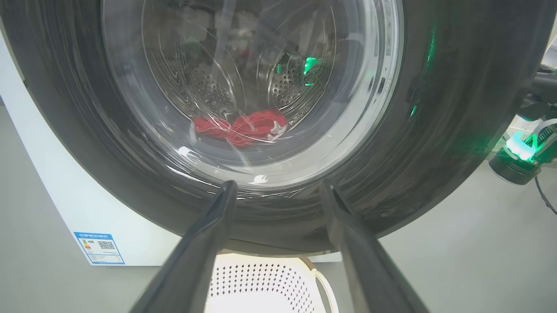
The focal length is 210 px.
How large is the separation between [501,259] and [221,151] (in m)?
0.925

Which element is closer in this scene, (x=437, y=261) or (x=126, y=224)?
(x=126, y=224)

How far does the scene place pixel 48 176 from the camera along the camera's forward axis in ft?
0.967

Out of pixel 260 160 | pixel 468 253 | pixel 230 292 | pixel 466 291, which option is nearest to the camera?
pixel 260 160

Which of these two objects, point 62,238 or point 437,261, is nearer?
point 62,238

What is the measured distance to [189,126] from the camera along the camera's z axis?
1.098ft

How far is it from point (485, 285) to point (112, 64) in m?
0.960

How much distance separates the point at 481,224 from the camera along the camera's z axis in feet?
2.502

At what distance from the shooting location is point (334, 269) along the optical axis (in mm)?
531

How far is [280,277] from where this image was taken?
0.430 meters

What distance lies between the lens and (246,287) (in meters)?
0.432

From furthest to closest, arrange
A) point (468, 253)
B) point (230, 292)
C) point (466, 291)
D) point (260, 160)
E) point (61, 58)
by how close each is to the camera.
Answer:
point (468, 253)
point (466, 291)
point (230, 292)
point (260, 160)
point (61, 58)

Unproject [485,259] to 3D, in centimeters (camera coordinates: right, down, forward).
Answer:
(64.9, 33.9, 62.9)

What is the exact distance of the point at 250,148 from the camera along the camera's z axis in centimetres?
35.7

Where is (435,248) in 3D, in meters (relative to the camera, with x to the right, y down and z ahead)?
(0.488, 0.302, 0.642)

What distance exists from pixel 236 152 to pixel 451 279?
2.223ft

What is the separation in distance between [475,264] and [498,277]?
0.062 metres

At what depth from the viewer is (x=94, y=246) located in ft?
1.270

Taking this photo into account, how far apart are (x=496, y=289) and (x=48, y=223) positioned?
1.202m

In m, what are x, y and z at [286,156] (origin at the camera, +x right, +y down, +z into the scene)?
(0.012, 0.009, 0.358)

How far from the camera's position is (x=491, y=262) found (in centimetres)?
61.8

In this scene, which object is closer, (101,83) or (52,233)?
(101,83)

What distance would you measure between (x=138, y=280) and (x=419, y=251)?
0.746m
